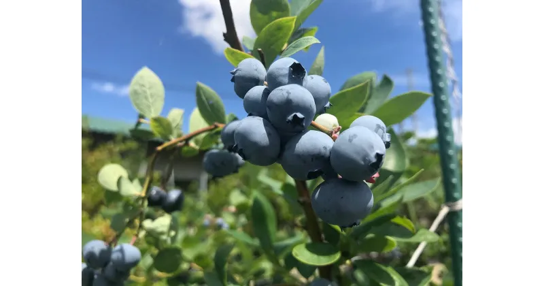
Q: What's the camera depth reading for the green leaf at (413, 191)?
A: 0.203 meters
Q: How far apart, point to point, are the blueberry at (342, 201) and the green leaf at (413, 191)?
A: 0.086 meters
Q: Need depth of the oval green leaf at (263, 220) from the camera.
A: 0.226 meters
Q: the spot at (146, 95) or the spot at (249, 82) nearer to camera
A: the spot at (249, 82)
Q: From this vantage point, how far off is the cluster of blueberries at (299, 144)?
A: 0.128 meters
